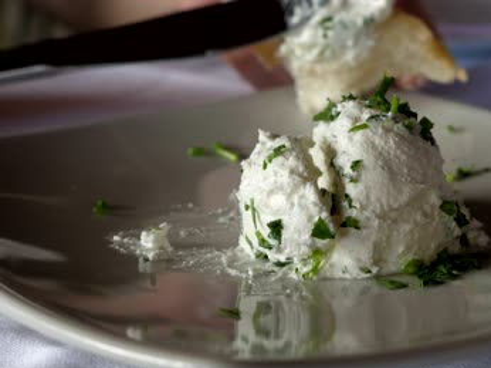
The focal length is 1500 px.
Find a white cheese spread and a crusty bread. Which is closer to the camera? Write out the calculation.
White cheese spread: pixel (351, 196), depth ≈ 39.6 cm
Crusty bread: pixel (376, 63), depth ≈ 56.9 cm
Comparison: 39.6 < 56.9
Closer: white cheese spread
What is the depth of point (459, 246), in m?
0.413
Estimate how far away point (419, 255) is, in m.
0.404
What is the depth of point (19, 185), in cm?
44.7
